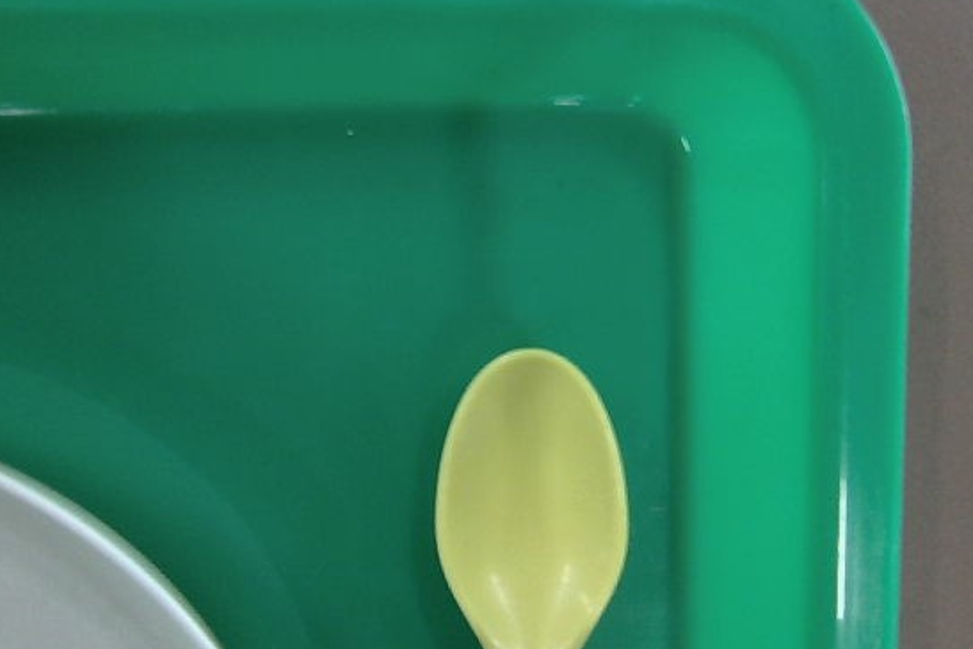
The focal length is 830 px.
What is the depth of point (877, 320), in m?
0.131
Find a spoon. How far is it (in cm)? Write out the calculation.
Location: (532, 523)
Edges: (436, 533), (627, 533)
Size in the image = 627 - 436 = 191 px
Actual size ≈ 3.3 cm
Depth = focal length * actual size / size in the image = 830 * 3.3 / 191 = 14.3 cm
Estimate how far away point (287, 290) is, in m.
0.148
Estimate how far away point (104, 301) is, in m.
0.145
